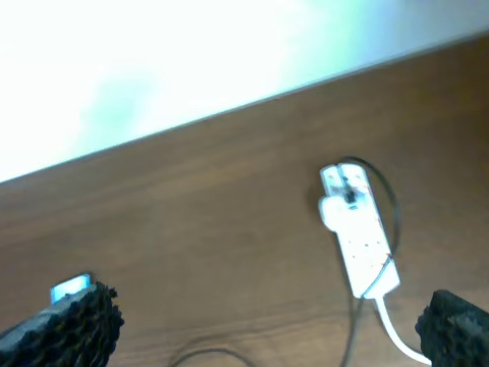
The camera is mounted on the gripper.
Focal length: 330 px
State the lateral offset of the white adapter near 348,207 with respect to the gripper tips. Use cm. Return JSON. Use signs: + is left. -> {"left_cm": -10.9}
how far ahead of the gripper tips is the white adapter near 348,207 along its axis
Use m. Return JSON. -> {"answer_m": 0.353}
